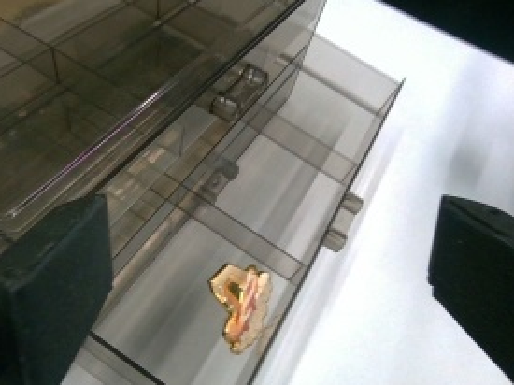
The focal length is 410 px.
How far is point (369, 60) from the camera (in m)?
0.365
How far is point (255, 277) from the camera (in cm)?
17.5
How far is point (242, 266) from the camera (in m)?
0.224
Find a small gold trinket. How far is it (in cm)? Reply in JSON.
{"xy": [240, 286], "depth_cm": 16.8}
